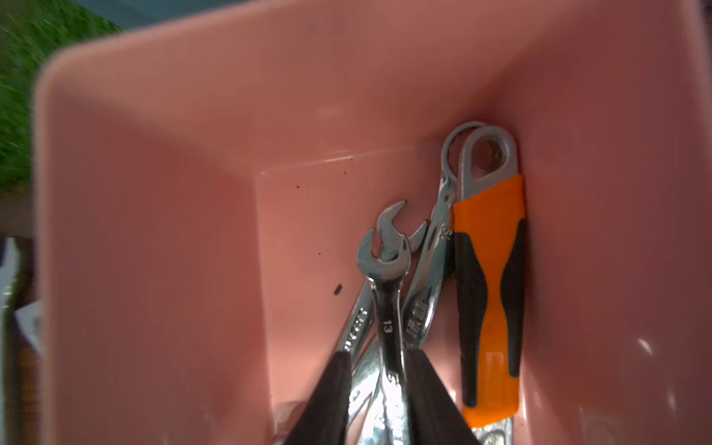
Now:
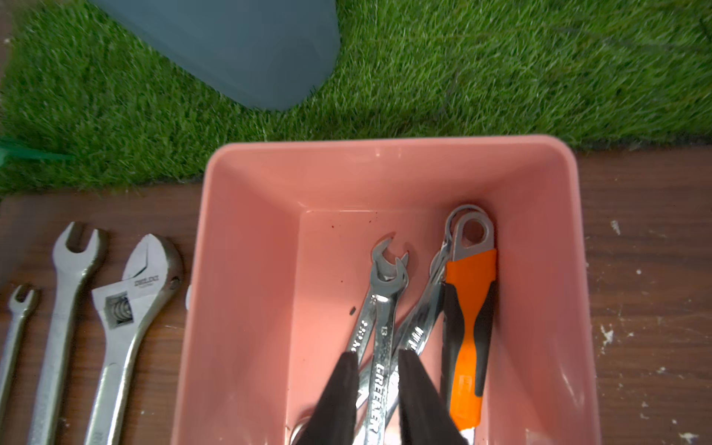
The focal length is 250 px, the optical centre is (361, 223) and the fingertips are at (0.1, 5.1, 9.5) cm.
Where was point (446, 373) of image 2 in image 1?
[468, 351]
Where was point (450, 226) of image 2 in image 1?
[449, 154]
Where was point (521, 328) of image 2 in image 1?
[570, 277]
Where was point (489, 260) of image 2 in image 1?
[513, 190]
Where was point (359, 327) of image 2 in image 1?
[354, 317]
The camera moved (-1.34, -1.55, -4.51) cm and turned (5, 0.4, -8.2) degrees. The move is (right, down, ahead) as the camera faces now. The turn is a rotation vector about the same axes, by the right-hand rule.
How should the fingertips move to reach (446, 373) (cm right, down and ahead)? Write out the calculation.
Same point in image 1: (468, 351)
Lens distortion: small, but non-square pixels can throw off triangulation
Estimated depth: about 15.4 cm
Right of the camera: about 5.2 cm
Down from the camera: about 8.7 cm
From the fingertips = (right, down, depth) - fingertips = (5.2, 8.7, 15.4) - (0.1, 5.1, 9.5) = (5.1, 3.6, 5.9) cm
Between the fingers? no
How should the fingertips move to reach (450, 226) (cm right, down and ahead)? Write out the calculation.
Same point in image 1: (449, 154)
Lens distortion: small, but non-square pixels can throw off triangulation
Estimated depth: about 17.5 cm
Right of the camera = (x - centre x) * depth / focal length = (450 - 361) * 17.5 / 250 = 6.2 cm
Down from the camera = (y - centre y) * depth / focal length = (226 - 223) * 17.5 / 250 = 0.2 cm
From the fingertips = (right, down, depth) - fingertips = (6.2, 0.2, 17.5) - (0.1, 5.1, 9.5) = (6.1, -4.9, 8.0) cm
Between the fingers? no
